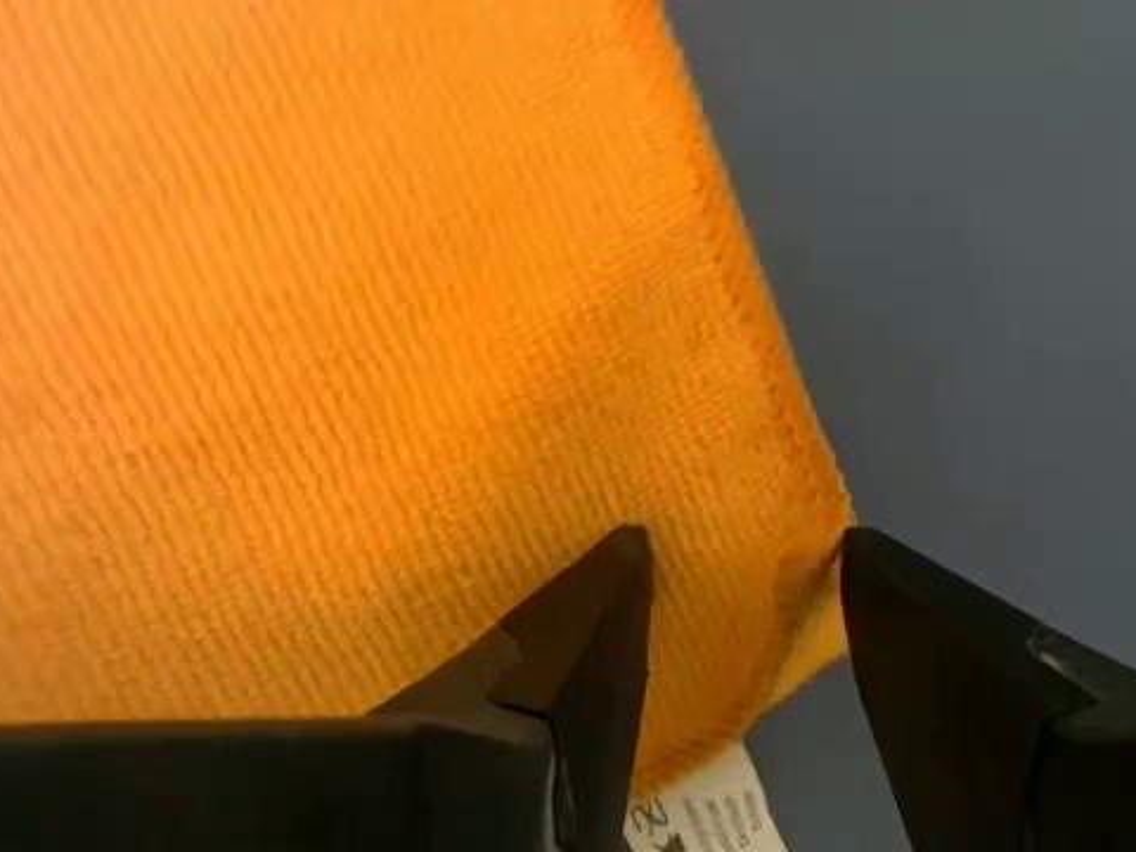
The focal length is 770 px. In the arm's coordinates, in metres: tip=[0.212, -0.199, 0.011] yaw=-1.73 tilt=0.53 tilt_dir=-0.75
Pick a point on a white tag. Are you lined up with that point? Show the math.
White tag: pixel (701, 815)
Going straight down, the gripper lands at: (725, 562)
Error right in the picture ≈ -0.002 m
Error up in the picture ≈ -0.039 m
Picture right, in the arm's axes = (cos(yaw), sin(yaw)) = (cos(-1.73), sin(-1.73)) = (-0.159, -0.987)
Picture up, in the arm's axes = (-sin(yaw), cos(yaw)) = (0.987, -0.159)
Move = error right × picture right + error up × picture up = -0.002 × (-0.159, -0.987) + (-0.039) × (0.987, -0.159) = (-0.038, 0.008) m
Goal = tip + move = (0.212, -0.199) + (-0.038, 0.008) = (0.174, -0.191) m
Length of the move = √((-0.038)² + 0.008²) = 0.039 m
Lined up (within 0.02 m)? 0.039 ≥ 0.02, so no
